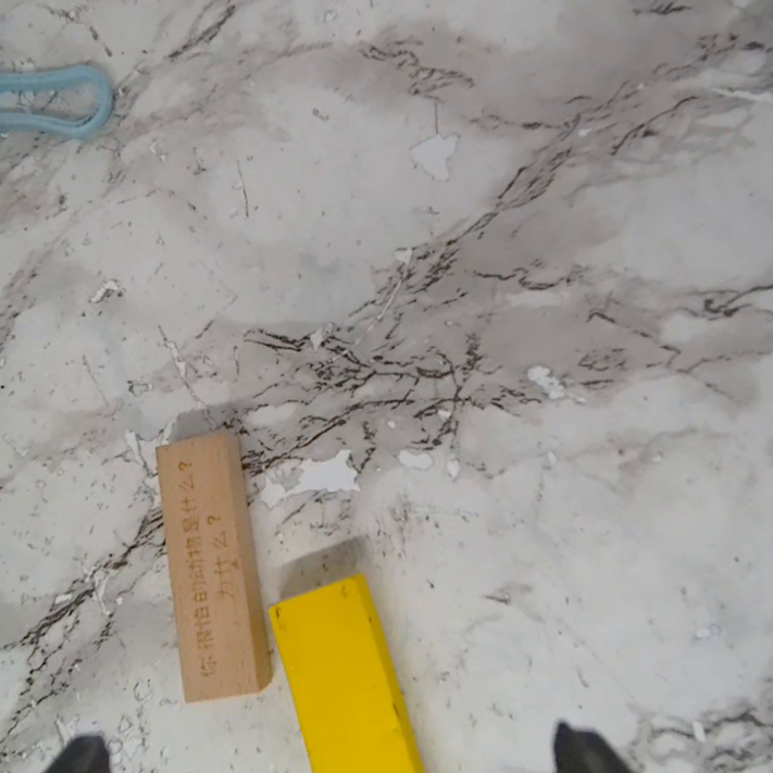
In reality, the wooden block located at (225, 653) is 3 cm wide.
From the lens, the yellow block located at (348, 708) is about 21 cm away.
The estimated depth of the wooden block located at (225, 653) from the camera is 23 cm.
